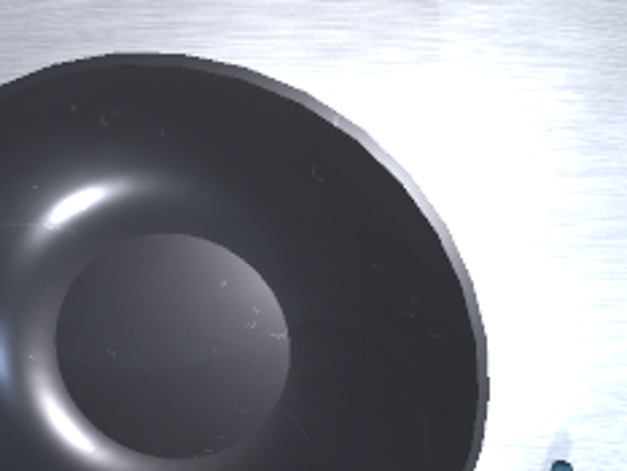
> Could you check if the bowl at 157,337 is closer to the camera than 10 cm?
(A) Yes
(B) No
B
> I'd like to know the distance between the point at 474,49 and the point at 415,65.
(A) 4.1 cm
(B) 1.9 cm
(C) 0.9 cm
B
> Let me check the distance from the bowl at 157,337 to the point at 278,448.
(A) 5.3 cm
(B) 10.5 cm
A
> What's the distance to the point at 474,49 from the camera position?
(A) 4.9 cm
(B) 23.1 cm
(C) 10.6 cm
B
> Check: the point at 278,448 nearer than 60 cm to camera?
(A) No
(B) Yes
B
